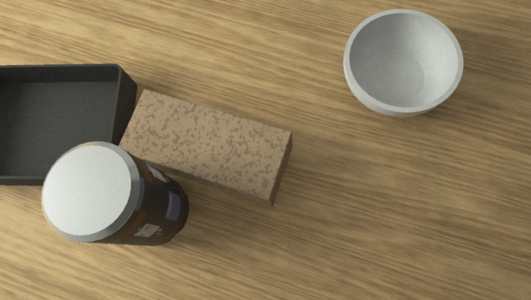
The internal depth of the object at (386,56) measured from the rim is 3.5 cm.
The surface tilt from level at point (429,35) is 73°.
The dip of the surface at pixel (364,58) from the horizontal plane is 40°.
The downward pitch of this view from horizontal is 74°.
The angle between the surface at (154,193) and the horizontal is 90°.
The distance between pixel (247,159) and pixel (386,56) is 18.1 cm.
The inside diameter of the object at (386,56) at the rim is 9.4 cm.
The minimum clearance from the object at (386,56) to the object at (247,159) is 7.0 cm.
